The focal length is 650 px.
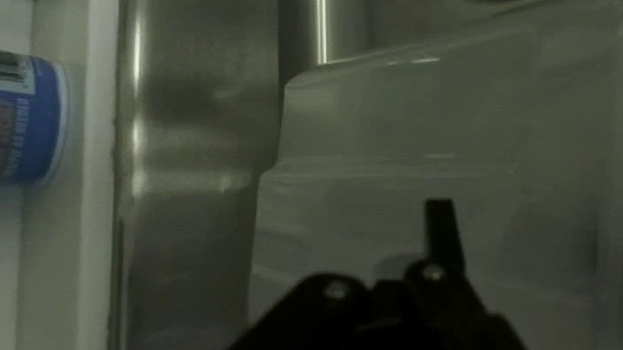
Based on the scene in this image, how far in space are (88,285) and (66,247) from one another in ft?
0.082

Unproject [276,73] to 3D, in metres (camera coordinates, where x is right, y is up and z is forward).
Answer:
(-0.019, 0.057, 0.371)

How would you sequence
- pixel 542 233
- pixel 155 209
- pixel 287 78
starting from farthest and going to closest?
pixel 287 78 → pixel 155 209 → pixel 542 233

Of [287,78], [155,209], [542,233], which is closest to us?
[542,233]

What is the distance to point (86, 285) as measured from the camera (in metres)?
0.310

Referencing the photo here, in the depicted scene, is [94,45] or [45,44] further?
[45,44]

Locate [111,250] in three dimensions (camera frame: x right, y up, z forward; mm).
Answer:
(-91, -35, 316)

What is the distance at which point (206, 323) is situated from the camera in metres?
0.333

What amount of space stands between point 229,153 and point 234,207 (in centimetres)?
2.9

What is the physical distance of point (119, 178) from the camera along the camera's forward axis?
1.048 feet

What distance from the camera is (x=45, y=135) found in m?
0.334

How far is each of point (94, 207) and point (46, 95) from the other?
0.211ft

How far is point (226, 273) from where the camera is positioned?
1.121 ft

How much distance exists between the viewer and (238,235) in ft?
1.140

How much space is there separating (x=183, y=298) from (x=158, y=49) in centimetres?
12.3

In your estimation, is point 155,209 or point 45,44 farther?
point 45,44

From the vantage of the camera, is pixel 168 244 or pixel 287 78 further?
pixel 287 78

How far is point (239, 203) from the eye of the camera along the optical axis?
35.1 centimetres

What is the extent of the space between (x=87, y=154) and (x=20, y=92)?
0.154ft

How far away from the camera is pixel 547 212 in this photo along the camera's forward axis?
0.166 m

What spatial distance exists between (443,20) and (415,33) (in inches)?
0.82

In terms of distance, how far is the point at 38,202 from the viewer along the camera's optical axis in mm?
362

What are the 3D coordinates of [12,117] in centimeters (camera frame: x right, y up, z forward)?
(-13.8, 2.7, 32.6)
